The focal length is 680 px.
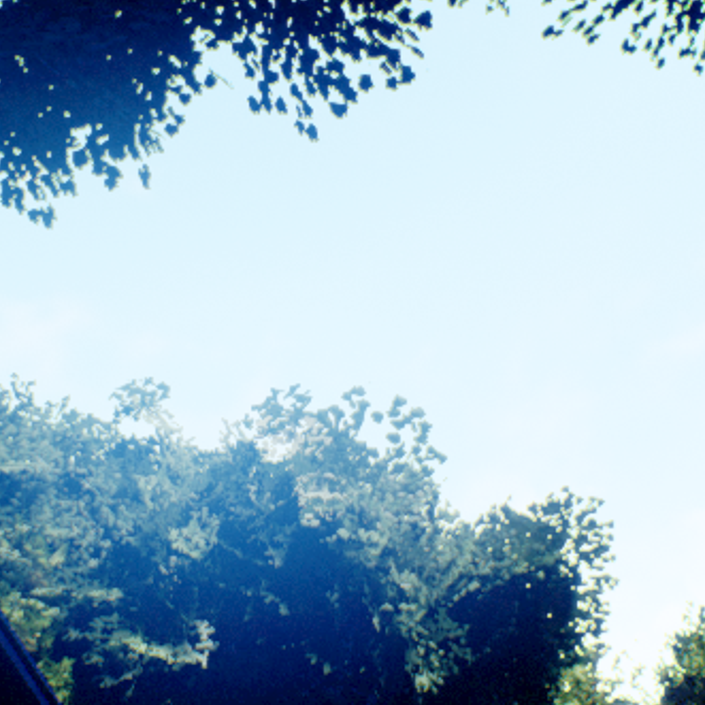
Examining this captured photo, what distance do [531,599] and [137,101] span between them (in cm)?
2278

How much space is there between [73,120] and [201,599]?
22162mm

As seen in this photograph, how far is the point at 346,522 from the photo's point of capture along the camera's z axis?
86.9 ft

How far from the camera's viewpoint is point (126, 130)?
11.1m

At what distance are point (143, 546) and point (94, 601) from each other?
308cm

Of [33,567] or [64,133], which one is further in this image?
[33,567]

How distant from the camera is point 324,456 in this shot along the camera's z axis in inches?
1168

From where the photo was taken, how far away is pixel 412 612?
2493cm

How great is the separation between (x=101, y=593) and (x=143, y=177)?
22.8m

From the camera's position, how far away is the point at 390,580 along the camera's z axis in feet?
83.0

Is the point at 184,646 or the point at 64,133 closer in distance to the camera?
the point at 64,133

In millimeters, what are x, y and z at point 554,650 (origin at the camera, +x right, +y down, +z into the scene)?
(7578, 11475, 27725)

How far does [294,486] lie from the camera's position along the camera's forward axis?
28696mm

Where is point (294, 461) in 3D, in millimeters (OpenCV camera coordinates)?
(-2705, 4709, 29845)

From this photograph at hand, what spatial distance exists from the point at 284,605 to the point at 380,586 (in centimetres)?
366

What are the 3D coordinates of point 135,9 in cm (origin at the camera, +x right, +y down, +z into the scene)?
(-372, -582, 1105)

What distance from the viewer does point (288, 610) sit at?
1056 inches

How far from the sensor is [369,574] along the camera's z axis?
84.1 feet

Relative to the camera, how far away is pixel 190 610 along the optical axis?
25.9 meters

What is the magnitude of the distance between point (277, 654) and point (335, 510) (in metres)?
7.63
